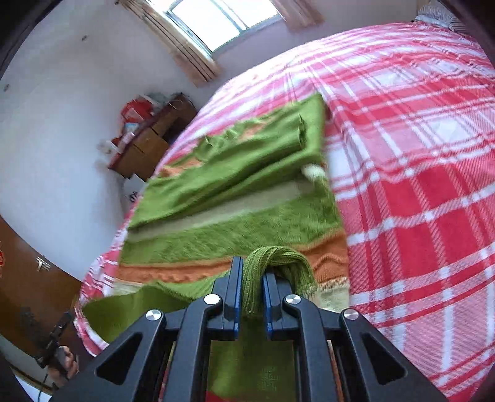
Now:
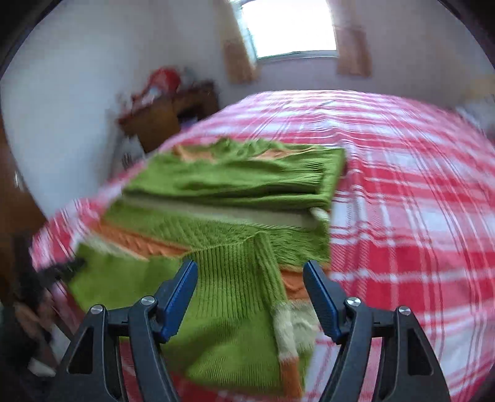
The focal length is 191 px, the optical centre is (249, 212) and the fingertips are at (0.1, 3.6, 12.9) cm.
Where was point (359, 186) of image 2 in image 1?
[349, 122]
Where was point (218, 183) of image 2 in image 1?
[207, 183]
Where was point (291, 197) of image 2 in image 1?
[277, 165]
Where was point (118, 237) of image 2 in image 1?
[136, 276]
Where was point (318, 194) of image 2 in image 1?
[305, 149]
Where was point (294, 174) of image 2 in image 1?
[275, 141]
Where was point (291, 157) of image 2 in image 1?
[269, 125]
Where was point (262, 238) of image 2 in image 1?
[260, 225]
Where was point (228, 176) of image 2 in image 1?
[215, 172]
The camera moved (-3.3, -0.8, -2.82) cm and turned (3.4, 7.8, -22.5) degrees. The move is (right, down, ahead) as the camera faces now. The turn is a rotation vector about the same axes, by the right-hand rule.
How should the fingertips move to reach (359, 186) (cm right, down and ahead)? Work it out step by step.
In image 1: (349, 122)
Lens distortion: too large to triangulate
Estimated depth ≈ 21.5 cm
Right of the camera ≈ 14.3 cm
Down from the camera ≈ -3.4 cm
From the fingertips = (right, down, depth) - fingertips = (14.3, -3.4, 21.5) - (0.1, 3.6, 12.9) = (14.2, -7.0, 8.6) cm
Between the fingers? no
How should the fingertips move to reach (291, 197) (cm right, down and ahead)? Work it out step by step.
In image 1: (277, 165)
Lens distortion: small
With the camera's turn undone = (277, 165) rotated by (-3.4, -7.8, 22.5) degrees = (264, 186)
Disparity in x = 264 - 291 = -27 px
Pixels from centre = 264 - 249 = 15 px
Depth = (focal length · move right - pixels from centre · move ahead) / disparity = (191 · (-3.3) - 15 · (-2.82)) / (-27) = (-630.3 - (-42.3)) / (-27) = -588 / (-27) = 21.8 cm
Right of the camera = (x - centre x) · depth / focal length = (291 - 249) · 21.8 / 191 = 4.8 cm
Down from the camera = (y - centre y) · depth / focal length = (197 - 212) · 21.8 / 191 = -1.7 cm
From the fingertips = (right, down, depth) - fingertips = (4.8, -1.7, 21.8) - (0.1, 3.6, 12.9) = (4.7, -5.3, 8.9) cm
Between the fingers? no
